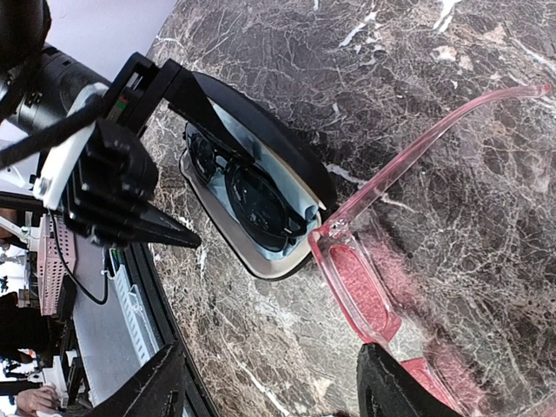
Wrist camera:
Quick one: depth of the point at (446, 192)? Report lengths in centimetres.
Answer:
Roughly 13.9 centimetres from the viewpoint.
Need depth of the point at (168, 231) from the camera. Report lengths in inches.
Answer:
It's about 7.3 inches away.
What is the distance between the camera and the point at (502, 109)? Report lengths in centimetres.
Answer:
About 11.8 centimetres.
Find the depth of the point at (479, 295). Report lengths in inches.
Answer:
Roughly 4.7 inches from the viewpoint.
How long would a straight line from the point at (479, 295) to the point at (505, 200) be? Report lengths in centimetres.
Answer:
Close to 4.9 centimetres.
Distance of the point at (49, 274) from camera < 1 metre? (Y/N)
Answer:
Y.
